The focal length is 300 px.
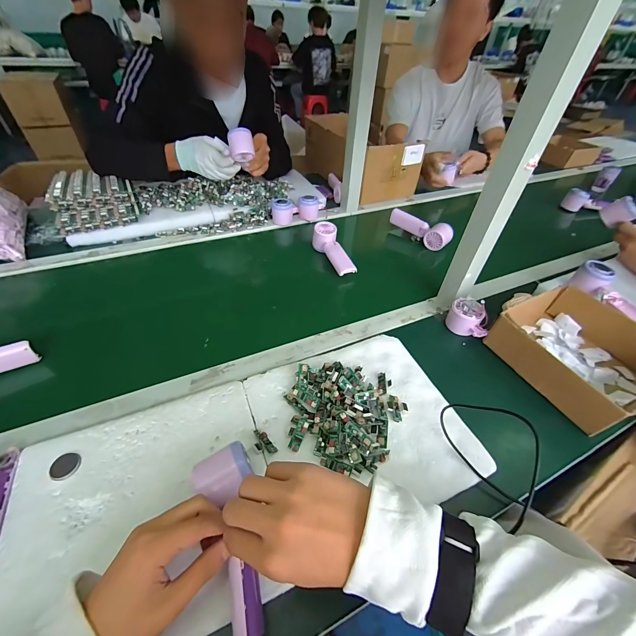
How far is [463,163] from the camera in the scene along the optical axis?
3.206ft

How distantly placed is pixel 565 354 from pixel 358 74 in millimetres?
702

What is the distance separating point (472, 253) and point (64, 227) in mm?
853

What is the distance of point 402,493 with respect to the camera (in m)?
0.233

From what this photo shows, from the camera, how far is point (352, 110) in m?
0.700

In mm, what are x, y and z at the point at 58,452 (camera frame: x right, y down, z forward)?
(-315, 163, 361)

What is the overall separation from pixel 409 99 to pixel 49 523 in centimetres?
151.1

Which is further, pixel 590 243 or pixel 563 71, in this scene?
pixel 590 243

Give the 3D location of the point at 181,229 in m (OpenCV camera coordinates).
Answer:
(-0.346, -0.224, 0.755)

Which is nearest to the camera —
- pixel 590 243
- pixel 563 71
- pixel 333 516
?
pixel 333 516

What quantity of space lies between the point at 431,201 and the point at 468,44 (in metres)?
0.566

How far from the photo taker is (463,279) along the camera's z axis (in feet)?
1.810

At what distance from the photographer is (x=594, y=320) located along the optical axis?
0.570 meters

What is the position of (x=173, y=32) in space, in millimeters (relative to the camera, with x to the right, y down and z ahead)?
(-321, -634, 661)

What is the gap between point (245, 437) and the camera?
1.282ft

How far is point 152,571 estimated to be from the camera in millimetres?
229

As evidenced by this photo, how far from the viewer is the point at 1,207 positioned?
0.637 m

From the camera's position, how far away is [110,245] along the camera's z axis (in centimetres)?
71.3

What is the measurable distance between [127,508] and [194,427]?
0.104 meters

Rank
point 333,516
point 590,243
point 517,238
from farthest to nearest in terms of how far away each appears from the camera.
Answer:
point 517,238 > point 590,243 > point 333,516

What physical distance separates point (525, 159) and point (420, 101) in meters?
0.987

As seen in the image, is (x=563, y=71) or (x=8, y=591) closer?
(x=8, y=591)

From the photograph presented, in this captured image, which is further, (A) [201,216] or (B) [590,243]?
(B) [590,243]
